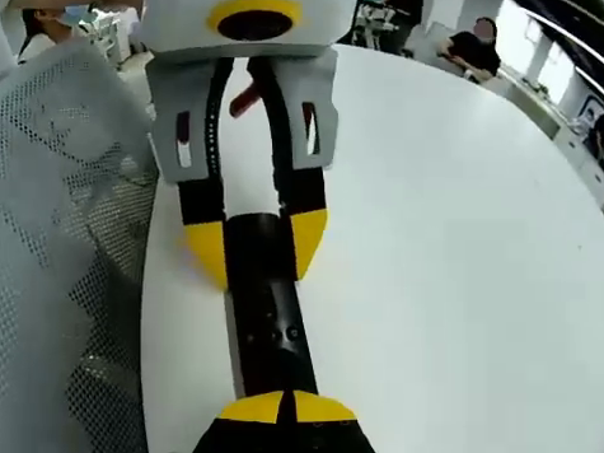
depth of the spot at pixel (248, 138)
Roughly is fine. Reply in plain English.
I'd estimate 0.26 m.
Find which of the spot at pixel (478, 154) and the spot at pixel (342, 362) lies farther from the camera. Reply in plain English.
The spot at pixel (478, 154) is farther.
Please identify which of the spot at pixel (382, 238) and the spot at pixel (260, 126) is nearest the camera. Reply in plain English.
The spot at pixel (382, 238) is nearer.
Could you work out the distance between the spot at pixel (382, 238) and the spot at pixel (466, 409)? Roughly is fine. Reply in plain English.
Just about 0.15 m.
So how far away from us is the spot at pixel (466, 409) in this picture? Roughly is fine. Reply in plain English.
Roughly 0.13 m from the viewpoint.
